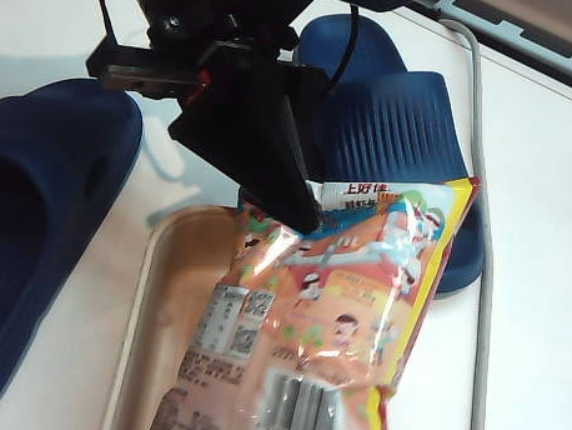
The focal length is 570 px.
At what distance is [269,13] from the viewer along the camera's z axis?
26.9cm

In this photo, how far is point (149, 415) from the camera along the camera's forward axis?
31.3 cm

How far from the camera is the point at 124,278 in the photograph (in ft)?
1.259

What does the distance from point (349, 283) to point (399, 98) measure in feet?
0.619

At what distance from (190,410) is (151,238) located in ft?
0.424

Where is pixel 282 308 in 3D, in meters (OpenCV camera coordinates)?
(-0.001, 0.040, 0.240)

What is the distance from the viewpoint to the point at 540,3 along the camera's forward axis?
1.902ft

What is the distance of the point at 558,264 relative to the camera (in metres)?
0.401

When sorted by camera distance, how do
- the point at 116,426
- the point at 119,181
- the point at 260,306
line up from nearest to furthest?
the point at 260,306
the point at 116,426
the point at 119,181

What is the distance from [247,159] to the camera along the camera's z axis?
27.5cm

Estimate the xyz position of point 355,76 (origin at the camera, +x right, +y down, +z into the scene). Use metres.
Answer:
(0.057, -0.113, 0.467)

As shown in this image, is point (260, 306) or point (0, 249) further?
point (0, 249)

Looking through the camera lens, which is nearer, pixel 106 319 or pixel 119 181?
pixel 106 319

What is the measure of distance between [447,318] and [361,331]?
0.167m

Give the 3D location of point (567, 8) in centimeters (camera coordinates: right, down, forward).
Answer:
(28.0, -20.5, 56.6)

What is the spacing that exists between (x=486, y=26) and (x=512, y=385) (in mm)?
372

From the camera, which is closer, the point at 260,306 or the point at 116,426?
the point at 260,306

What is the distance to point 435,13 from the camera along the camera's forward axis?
576mm

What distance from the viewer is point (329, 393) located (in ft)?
0.715

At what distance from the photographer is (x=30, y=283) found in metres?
0.341

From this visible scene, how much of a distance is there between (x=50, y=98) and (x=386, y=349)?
308 millimetres

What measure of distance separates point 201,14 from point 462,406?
0.865 ft

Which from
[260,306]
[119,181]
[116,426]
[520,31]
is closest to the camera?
[260,306]
